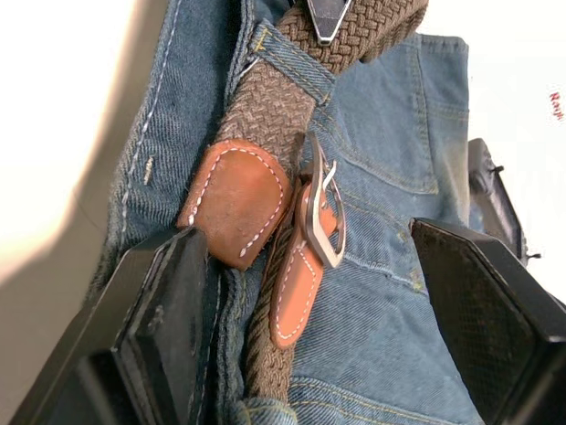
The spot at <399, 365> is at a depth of 172 millimeters.
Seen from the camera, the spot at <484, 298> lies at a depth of 68 millimeters.
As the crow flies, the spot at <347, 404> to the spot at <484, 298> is 86 millimeters.
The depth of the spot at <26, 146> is 85 millimeters.
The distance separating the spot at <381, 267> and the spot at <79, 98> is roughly 143 millimeters.
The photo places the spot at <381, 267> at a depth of 176 millimeters.
